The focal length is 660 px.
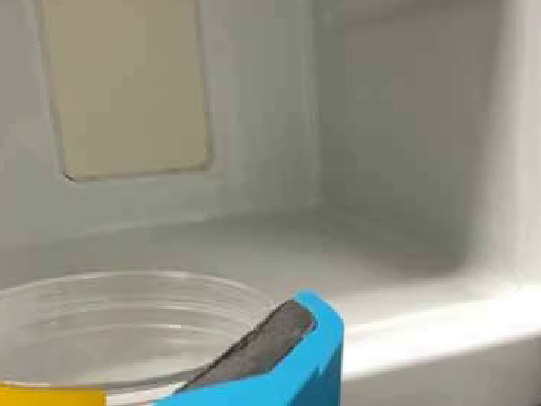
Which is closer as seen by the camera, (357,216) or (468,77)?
(468,77)

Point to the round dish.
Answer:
(100, 327)

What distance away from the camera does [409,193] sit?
35.8 centimetres

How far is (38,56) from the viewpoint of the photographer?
1.388 feet

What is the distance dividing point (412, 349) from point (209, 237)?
8.34 inches

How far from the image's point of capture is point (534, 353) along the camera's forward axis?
236 mm

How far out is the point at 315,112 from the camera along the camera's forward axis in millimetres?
460

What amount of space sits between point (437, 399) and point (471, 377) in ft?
0.049

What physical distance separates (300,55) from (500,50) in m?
0.195

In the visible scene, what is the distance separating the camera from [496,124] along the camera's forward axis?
27.9 centimetres

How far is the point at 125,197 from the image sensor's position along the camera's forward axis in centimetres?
44.8

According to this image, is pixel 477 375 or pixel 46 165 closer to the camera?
pixel 477 375

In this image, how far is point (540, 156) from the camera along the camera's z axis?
0.253 meters

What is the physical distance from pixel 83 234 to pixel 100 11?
142 millimetres

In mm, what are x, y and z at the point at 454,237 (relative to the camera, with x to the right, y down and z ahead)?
(89, 17, 316)

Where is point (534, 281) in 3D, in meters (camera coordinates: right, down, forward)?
(0.105, 0.031, 0.259)

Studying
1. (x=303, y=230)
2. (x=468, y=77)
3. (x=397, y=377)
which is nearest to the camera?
(x=397, y=377)

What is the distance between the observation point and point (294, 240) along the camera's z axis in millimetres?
393
